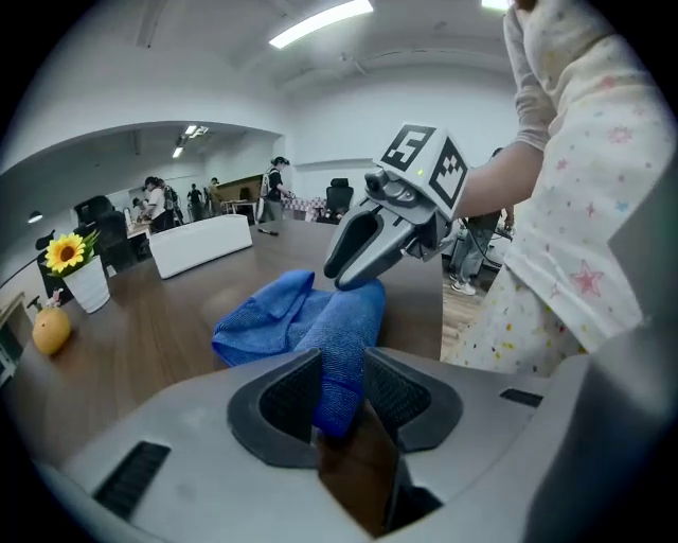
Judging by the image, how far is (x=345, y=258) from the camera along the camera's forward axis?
0.665ft

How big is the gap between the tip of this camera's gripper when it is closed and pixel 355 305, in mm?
36

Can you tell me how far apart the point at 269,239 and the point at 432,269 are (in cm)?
47.5

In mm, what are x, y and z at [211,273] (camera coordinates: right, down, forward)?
(-276, 3, 282)

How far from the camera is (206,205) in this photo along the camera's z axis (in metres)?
3.852

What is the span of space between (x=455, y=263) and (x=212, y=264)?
2242 millimetres

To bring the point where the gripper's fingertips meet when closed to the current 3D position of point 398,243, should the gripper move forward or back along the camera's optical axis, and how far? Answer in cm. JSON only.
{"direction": "forward", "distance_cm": 3.8}

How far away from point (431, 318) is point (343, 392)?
0.154m

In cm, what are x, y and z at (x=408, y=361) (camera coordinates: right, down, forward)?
(3.4, 4.7, 7.3)

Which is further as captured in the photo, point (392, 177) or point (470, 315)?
point (470, 315)

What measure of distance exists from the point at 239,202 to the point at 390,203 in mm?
4515

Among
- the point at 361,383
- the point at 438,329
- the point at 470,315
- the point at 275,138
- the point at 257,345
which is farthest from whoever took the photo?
the point at 275,138

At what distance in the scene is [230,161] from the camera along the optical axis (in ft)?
11.358

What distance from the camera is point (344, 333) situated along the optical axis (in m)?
0.117

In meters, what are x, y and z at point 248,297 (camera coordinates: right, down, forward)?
(-0.142, 0.039, 0.220)

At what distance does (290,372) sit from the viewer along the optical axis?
66mm

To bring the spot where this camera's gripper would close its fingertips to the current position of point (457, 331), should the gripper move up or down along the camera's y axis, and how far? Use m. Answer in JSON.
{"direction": "down", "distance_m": 0.416}

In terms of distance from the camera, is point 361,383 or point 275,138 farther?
point 275,138

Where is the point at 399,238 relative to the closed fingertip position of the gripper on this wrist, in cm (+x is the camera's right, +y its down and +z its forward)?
(4.7, -8.5, 3.6)

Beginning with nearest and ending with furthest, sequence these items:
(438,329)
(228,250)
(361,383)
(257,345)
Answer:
1. (361,383)
2. (257,345)
3. (438,329)
4. (228,250)

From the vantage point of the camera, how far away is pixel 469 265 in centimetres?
157.5

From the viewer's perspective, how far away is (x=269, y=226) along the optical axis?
2.182ft

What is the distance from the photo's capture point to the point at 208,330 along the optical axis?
156mm

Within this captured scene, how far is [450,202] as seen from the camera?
0.131 m

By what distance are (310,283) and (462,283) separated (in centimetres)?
201.6

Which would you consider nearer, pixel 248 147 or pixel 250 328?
pixel 250 328

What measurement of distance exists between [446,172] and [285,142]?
3.723 m
